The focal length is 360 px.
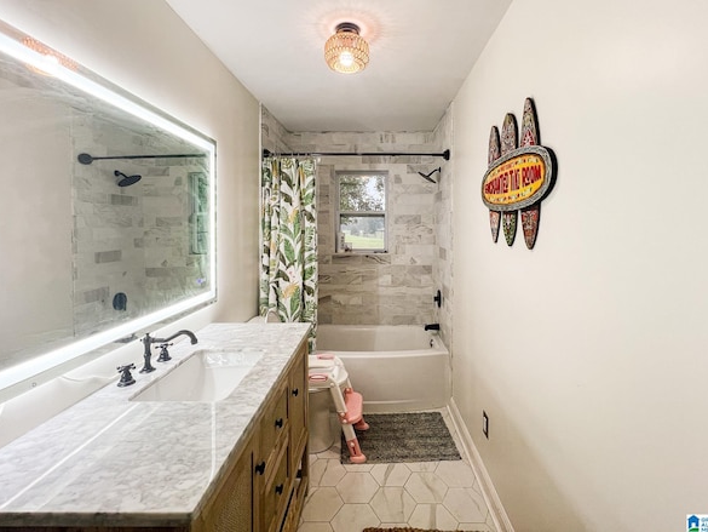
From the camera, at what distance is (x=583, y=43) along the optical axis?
42.3 inches

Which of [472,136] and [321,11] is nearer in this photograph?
[321,11]

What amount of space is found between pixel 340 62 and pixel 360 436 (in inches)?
94.1

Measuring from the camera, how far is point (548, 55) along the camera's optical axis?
4.21 feet

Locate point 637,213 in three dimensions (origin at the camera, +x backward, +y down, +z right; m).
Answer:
(-0.86, -0.12, 0.67)

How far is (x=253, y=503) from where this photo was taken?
3.35 feet

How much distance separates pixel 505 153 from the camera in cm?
165

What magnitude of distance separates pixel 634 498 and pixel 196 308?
1.82 metres

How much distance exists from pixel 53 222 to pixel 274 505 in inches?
45.4

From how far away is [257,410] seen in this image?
3.32 ft

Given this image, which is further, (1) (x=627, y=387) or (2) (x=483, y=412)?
(2) (x=483, y=412)

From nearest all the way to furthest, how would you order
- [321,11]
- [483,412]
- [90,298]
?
[90,298]
[321,11]
[483,412]

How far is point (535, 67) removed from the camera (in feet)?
4.57

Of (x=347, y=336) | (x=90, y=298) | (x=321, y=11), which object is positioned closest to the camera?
(x=90, y=298)

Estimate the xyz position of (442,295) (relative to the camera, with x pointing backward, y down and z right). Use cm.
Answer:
(-327, 26, 81)

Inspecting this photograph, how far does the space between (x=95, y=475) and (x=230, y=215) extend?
1.76 meters

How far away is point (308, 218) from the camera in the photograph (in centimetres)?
289

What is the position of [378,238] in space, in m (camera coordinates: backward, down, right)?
(-3.76, -0.30, 0.25)

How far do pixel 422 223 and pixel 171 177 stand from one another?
2.59 meters

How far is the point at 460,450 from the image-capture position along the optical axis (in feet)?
7.84

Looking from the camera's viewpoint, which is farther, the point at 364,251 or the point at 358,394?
the point at 364,251

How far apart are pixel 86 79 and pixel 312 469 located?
224cm

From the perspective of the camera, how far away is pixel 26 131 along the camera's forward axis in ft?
2.97
